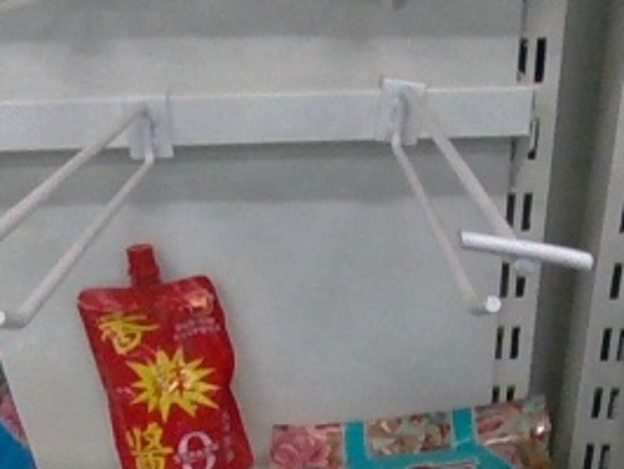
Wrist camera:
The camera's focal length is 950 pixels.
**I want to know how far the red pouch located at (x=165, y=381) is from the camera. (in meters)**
around 0.638m

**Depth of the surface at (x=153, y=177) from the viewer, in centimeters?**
around 60.5cm

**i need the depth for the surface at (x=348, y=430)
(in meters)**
around 0.667m

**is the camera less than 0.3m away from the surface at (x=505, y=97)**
no

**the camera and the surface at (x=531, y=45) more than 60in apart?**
no

